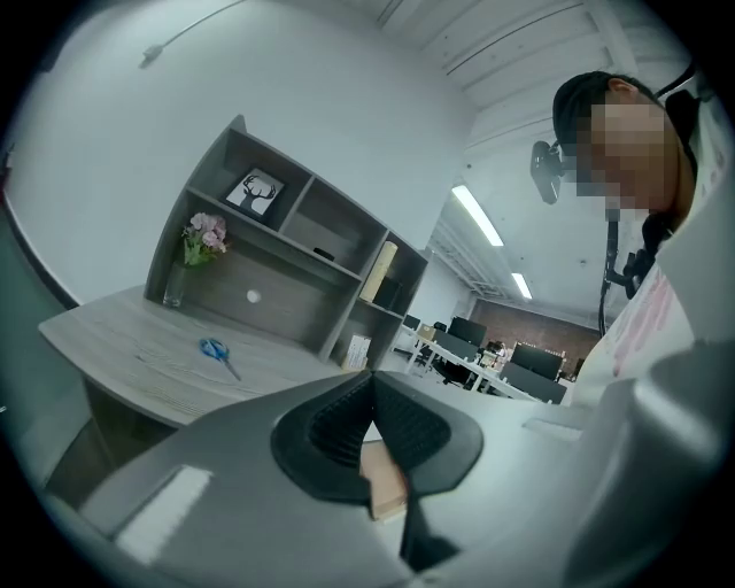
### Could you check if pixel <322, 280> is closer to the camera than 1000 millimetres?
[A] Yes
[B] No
A

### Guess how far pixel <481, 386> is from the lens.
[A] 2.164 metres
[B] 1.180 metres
A

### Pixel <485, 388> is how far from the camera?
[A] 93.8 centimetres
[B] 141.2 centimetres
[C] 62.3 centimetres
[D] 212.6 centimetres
D

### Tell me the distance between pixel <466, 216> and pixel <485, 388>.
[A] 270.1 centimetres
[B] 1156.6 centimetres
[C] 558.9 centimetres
A

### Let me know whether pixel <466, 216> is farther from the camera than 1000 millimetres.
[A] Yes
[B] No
A

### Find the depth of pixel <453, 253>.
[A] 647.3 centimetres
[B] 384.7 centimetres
B

